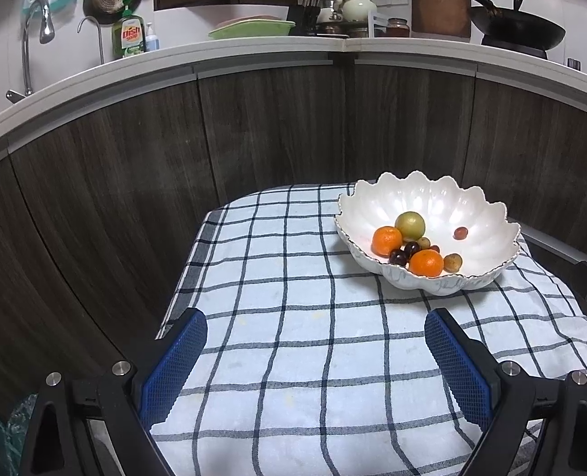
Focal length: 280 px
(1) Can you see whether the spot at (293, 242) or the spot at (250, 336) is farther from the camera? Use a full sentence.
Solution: Depth comparison of the spot at (293, 242) and the spot at (250, 336): the farther is the spot at (293, 242).
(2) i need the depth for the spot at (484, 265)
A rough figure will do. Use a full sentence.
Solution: From the lens, the spot at (484, 265) is about 33 cm away.
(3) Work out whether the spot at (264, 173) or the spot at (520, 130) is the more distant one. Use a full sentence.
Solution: Looking at the spot at (264, 173) and the spot at (520, 130), the one further back is the spot at (264, 173).
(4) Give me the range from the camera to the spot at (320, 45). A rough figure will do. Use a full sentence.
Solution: From where the picture was taken, the spot at (320, 45) is about 59 cm away.
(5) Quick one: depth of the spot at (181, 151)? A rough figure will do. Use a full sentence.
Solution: In camera coordinates, the spot at (181, 151) has a depth of 51 cm.
